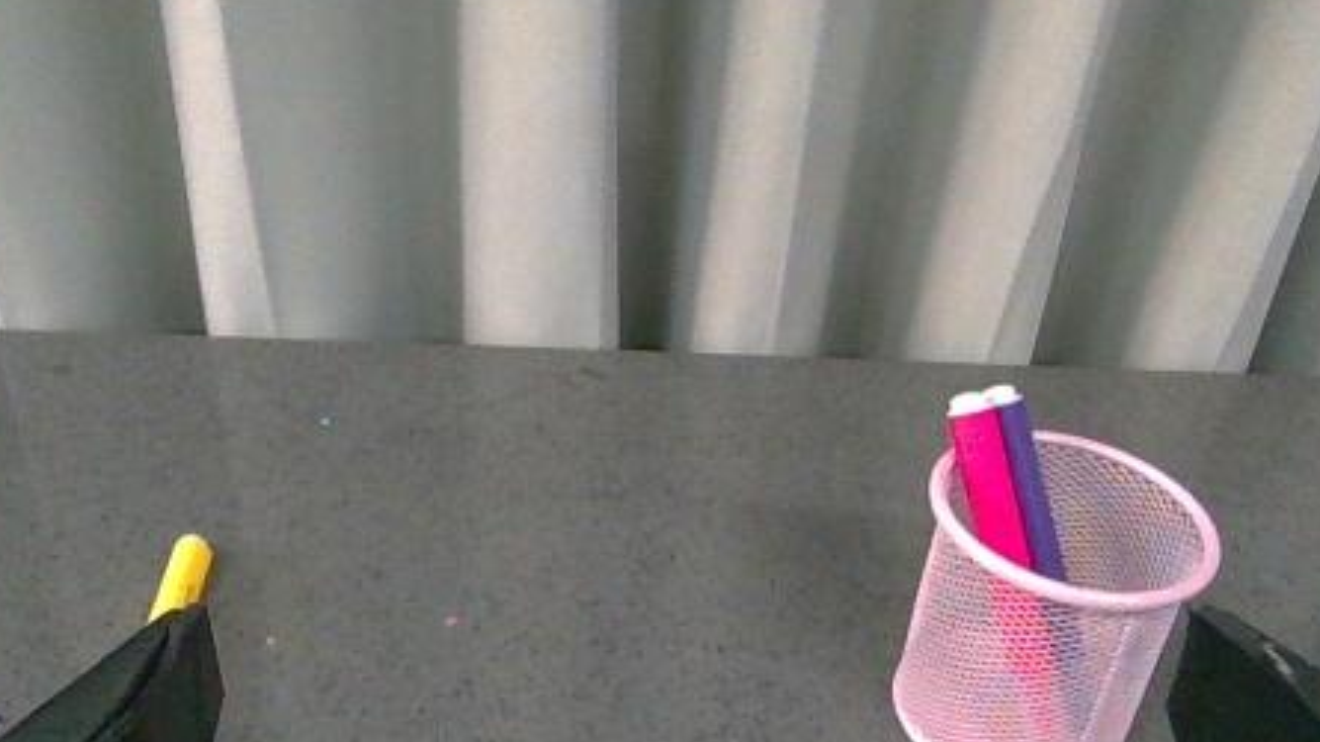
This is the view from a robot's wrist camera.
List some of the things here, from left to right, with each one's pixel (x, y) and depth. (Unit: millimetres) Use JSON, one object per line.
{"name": "pink marker", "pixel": [977, 434], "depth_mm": 377}
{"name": "purple marker", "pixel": [1010, 405], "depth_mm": 373}

